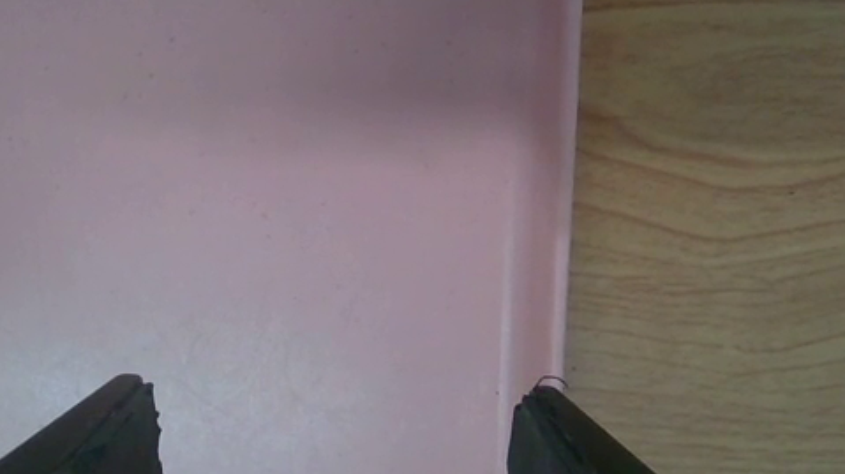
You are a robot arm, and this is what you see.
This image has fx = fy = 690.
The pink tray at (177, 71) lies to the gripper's left.
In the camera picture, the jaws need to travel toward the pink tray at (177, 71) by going up.
